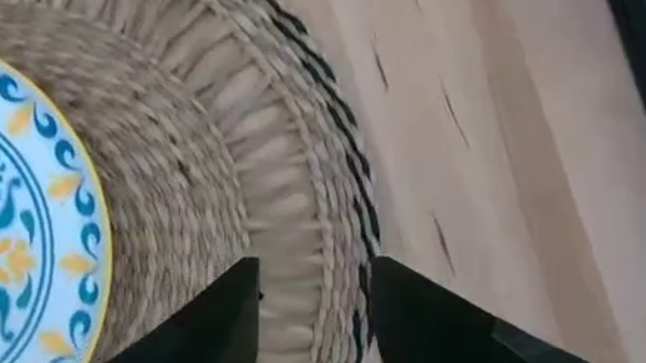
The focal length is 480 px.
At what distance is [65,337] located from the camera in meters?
0.20

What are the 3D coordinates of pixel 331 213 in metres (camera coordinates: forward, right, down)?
(0.235, 0.003, 0.016)

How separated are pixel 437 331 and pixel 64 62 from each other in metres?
0.22

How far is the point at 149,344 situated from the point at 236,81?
187 millimetres

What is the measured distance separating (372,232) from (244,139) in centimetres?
7.7

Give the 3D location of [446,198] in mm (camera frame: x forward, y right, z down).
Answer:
(247, 60, 9)

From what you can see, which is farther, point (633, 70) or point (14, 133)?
point (633, 70)

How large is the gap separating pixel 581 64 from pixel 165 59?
0.21 meters

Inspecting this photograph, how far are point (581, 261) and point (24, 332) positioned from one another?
0.890 ft

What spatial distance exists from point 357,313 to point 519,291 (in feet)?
0.27

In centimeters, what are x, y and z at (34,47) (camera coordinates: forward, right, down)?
(21.9, -14.1, -6.5)

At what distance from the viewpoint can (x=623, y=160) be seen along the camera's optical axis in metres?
0.26

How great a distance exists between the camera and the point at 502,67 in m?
0.26

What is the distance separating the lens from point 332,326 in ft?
0.76

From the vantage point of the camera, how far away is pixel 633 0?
257 millimetres

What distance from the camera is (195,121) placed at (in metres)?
0.23

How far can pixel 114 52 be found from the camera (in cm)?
22.5

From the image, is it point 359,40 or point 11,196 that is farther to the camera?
point 359,40

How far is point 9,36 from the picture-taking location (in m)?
0.22

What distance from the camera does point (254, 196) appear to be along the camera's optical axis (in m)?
0.23

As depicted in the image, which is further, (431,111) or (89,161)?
(431,111)
